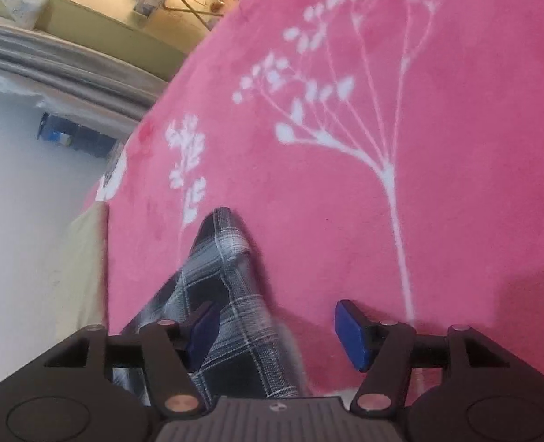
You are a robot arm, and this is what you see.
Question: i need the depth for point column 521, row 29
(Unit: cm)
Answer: ~10.7 cm

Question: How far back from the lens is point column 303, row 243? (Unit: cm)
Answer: ~18.0 cm

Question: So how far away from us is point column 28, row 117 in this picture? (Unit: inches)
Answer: ~48.5 in

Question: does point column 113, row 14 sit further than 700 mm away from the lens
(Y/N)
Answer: Y

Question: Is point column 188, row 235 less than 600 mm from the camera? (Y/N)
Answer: Y

